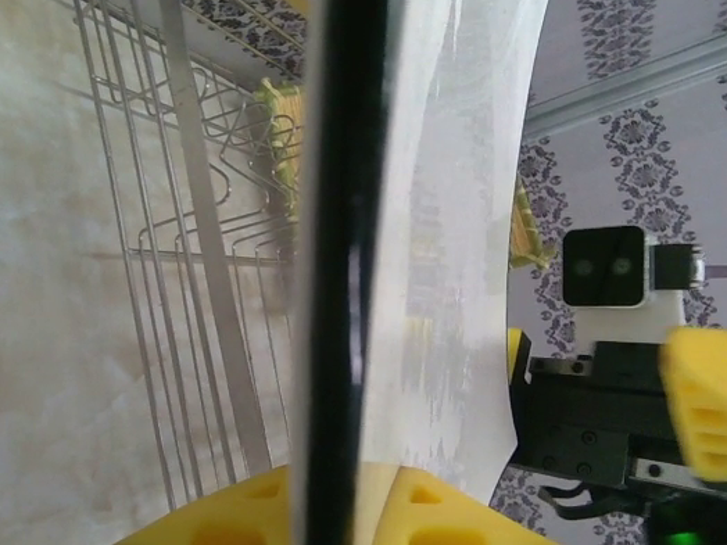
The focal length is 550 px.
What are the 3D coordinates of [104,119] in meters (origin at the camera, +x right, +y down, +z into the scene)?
(-0.173, -0.102, 0.360)

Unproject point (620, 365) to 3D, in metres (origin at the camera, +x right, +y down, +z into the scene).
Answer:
(0.121, 0.044, 0.259)

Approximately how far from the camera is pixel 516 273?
0.789 meters

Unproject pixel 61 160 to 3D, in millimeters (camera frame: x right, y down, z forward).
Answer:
(-181, -67, 320)

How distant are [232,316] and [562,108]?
2.116 ft

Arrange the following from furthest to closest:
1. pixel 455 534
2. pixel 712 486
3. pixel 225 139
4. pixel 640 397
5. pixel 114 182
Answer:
pixel 225 139 → pixel 114 182 → pixel 640 397 → pixel 712 486 → pixel 455 534

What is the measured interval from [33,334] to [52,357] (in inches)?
0.59

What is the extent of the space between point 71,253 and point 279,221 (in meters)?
0.243

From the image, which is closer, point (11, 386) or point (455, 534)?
point (455, 534)

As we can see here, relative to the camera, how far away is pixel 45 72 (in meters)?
0.325

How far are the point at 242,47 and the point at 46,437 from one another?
0.351m

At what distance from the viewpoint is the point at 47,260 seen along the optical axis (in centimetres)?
29.4

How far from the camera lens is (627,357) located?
26.0cm

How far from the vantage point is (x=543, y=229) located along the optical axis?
0.777 m

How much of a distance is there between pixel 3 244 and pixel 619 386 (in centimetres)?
31.3

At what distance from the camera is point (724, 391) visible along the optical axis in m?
0.176

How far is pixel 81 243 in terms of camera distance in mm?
317

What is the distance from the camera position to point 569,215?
76.3cm

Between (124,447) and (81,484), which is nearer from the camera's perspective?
(81,484)

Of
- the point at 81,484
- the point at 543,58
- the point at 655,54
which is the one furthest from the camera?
the point at 655,54

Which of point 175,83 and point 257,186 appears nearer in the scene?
point 175,83

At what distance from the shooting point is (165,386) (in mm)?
347

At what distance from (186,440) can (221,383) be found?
5.5cm
